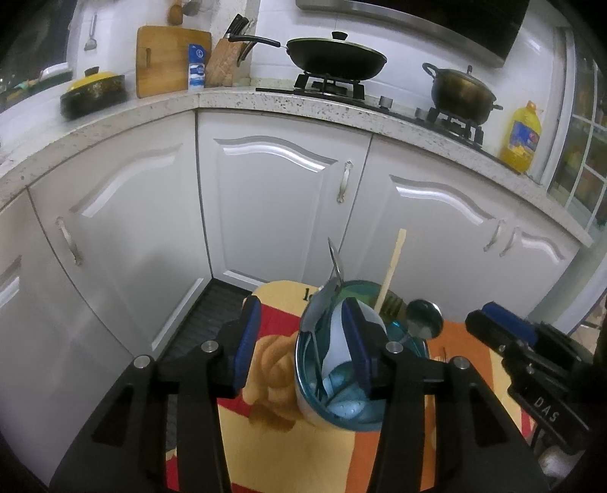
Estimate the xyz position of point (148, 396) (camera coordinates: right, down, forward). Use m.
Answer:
(-0.049, 0.048, 0.052)

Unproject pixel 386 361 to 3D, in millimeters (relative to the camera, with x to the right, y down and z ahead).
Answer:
(31, 41, 73)

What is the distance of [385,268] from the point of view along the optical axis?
656 millimetres

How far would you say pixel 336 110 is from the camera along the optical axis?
0.41 meters

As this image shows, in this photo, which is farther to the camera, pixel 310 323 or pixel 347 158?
pixel 347 158

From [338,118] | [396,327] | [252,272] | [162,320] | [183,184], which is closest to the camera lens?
[396,327]

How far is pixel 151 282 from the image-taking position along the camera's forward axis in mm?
544

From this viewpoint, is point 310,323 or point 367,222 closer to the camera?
point 310,323

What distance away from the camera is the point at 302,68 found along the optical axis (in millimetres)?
577

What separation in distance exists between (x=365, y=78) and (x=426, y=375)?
80.0cm

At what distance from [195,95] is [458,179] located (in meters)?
0.66

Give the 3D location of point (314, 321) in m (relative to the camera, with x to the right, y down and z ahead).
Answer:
(0.011, 0.056, 0.174)

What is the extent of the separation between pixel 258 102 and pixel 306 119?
114 mm

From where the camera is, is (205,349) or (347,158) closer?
(205,349)

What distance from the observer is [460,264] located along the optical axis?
57.0 cm

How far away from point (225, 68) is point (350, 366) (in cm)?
99.7

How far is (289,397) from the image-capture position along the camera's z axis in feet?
0.78

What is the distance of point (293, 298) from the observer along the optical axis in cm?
35.4

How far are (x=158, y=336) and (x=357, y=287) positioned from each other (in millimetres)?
699

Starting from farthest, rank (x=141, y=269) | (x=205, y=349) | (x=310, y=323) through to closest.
(x=141, y=269) → (x=310, y=323) → (x=205, y=349)

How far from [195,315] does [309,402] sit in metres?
0.81

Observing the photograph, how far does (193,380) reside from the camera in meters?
0.06

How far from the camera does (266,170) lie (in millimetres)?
568
